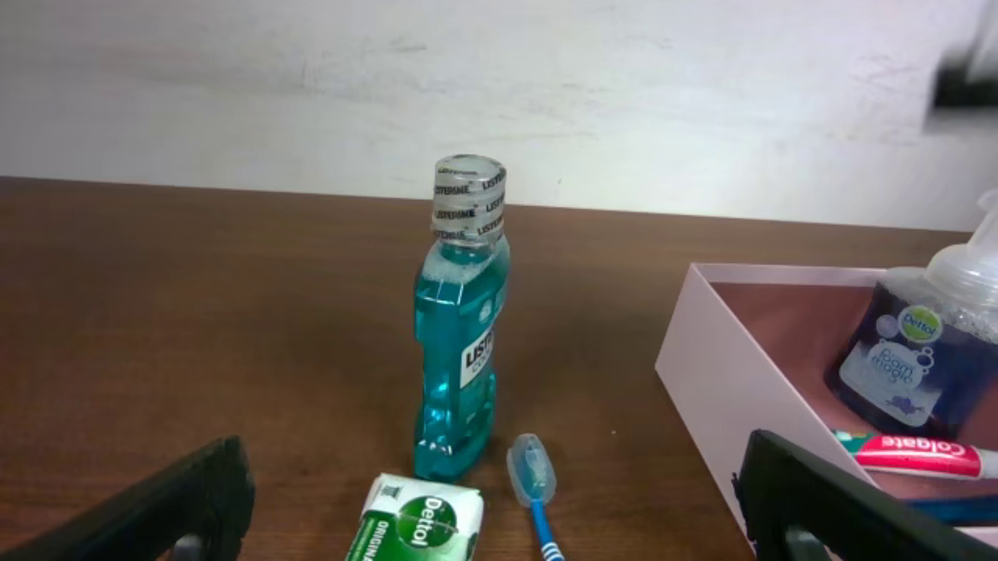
**Question:** Viewing this photo on a small screen that starts at the top and scrolls down, which of the green-and-white soap pack or the teal mouthwash bottle near x=465, y=265 comes into view last?
a. the green-and-white soap pack b. the teal mouthwash bottle
**Answer:** a.

**Question:** If this image loads line by line from the top down, which of the teal mouthwash bottle near x=465, y=265 or the green-and-white soap pack appears on screen first?
a. the green-and-white soap pack b. the teal mouthwash bottle
**Answer:** b.

